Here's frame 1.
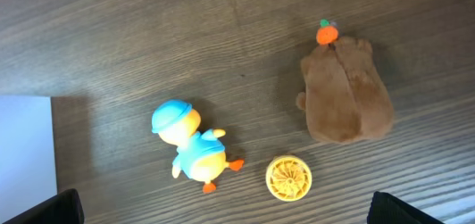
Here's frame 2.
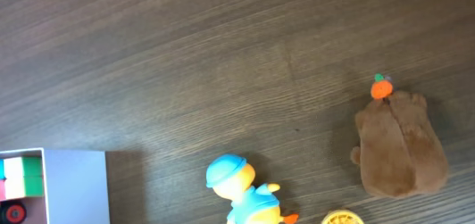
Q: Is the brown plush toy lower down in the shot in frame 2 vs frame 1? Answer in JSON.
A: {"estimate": "yes"}
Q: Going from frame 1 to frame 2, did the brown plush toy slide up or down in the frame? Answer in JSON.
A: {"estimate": "down"}
